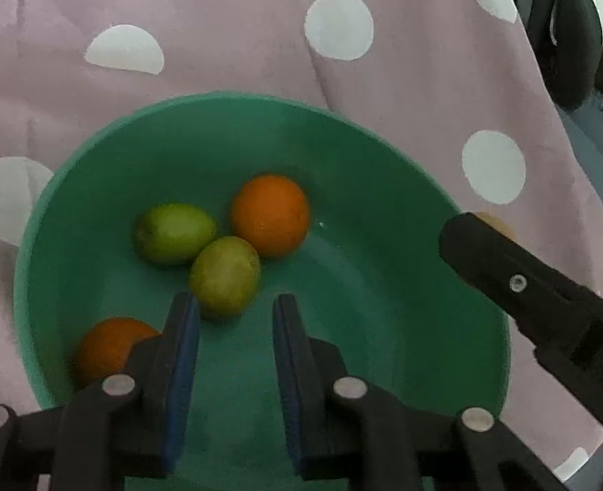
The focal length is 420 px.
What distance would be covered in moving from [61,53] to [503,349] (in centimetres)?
36.0

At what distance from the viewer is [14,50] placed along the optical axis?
24.7 centimetres

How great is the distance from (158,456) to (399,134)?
1.107ft

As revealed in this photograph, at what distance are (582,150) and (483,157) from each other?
511 millimetres

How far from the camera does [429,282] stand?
22.4cm

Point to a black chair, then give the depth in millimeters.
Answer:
[563,29], 686 millimeters

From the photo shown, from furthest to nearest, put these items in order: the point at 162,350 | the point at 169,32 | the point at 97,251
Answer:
the point at 169,32
the point at 97,251
the point at 162,350

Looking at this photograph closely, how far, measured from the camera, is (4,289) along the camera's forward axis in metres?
0.147

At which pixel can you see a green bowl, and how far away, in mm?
(37, 234), 123 mm

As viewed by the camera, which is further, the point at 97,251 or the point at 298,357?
the point at 97,251

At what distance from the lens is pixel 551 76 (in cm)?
75.8

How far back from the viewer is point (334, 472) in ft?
0.239

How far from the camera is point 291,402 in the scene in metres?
0.087

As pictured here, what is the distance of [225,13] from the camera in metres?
0.332

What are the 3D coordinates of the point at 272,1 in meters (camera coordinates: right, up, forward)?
(-0.021, 0.223, 0.338)

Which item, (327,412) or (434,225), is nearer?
(327,412)

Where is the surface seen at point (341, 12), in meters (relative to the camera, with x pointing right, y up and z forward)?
(0.043, 0.211, 0.343)

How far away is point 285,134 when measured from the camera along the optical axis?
224 millimetres

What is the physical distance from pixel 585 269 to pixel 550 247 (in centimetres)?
4.3
